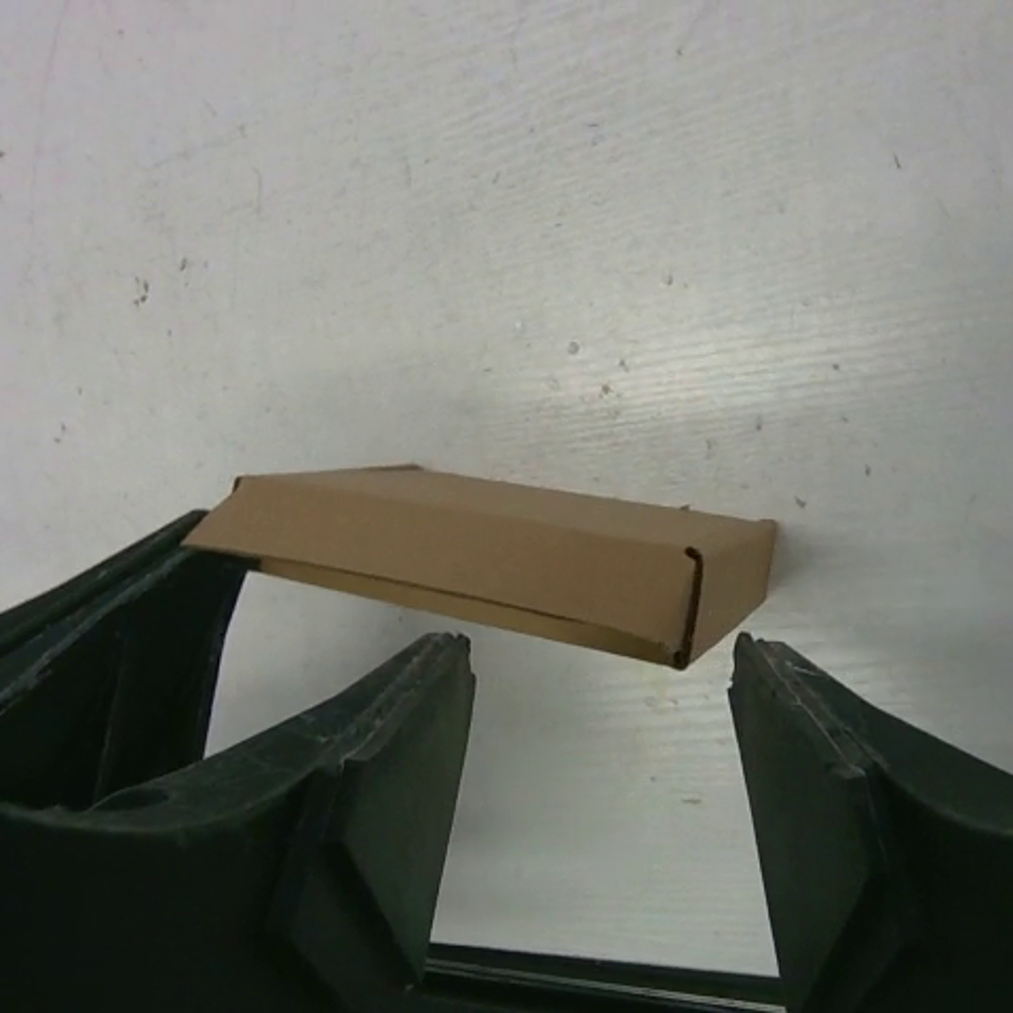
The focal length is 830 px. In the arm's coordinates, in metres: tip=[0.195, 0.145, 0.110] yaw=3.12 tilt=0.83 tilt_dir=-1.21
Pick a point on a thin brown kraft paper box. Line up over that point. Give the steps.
Thin brown kraft paper box: pixel (642, 581)
Where the gripper would land: (637, 580)
Gap right in the picture ≈ 0.001 m
Gap up in the picture ≈ 0.000 m
Picture right, in the arm's axes = (cos(yaw), sin(yaw)) = (cos(3.12), sin(3.12)) = (-1.000, 0.022)
Picture up, in the arm's axes = (-sin(yaw), cos(yaw)) = (-0.022, -1.000)
Move = gap right · picture right + gap up · picture up = 0.001 · (-1.000, 0.022) + 0.000 · (-0.022, -1.000) = (-0.001, 0.000) m
Goal = tip + move = (0.195, 0.145) + (-0.001, 0.000) = (0.194, 0.145) m
Length of the move = √((-0.001)² + 0.000²) = 0.001 m
Already lined up (within 0.02 m)? 0.001 < 0.02, so yes
